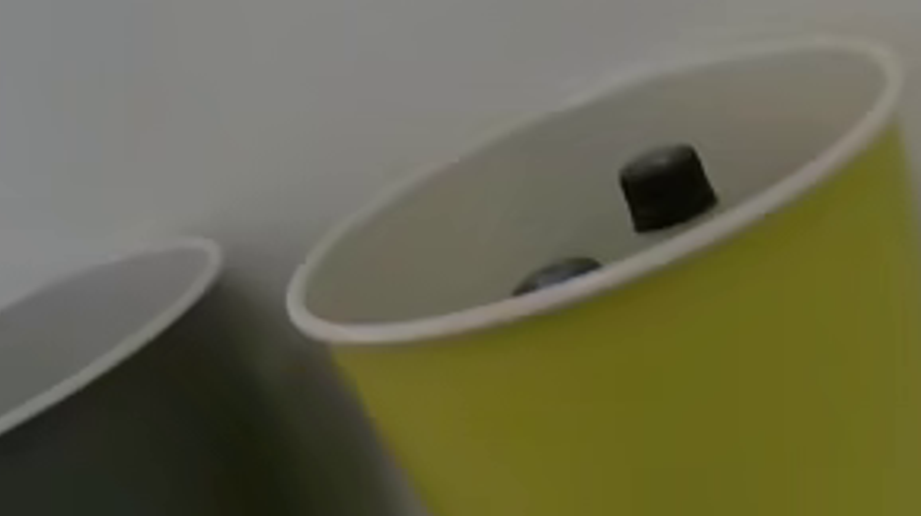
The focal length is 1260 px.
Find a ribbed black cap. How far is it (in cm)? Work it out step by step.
Pixel: (667, 183)
Edge pixels: (628, 202), (705, 172)
Apparent size = √((705 - 628)² + (202 - 172)²) = 83 px
Actual size ≈ 3.0 cm
Distance from the camera = focal length · actual size / apparent size = 1260 · 3.0 / 83 = 45.5 cm
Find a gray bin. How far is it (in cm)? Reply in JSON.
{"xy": [125, 437], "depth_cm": 43.4}
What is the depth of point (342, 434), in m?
0.593
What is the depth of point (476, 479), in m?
0.361
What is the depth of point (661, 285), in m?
0.312
